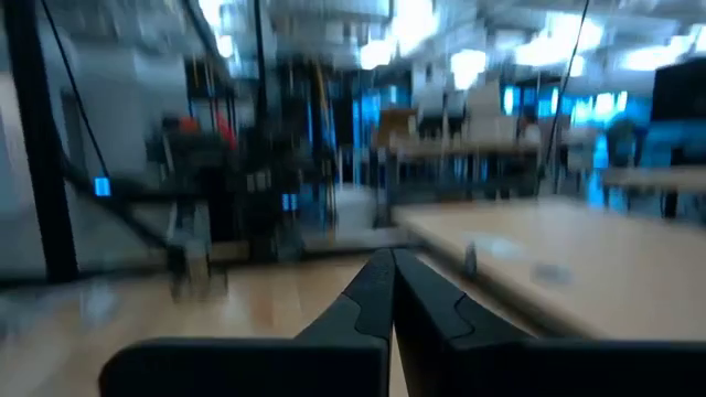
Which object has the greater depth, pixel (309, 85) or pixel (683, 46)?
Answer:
Pixel (683, 46).
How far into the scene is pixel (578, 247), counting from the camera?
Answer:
2.7ft.
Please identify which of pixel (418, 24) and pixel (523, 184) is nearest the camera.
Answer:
Pixel (523, 184).
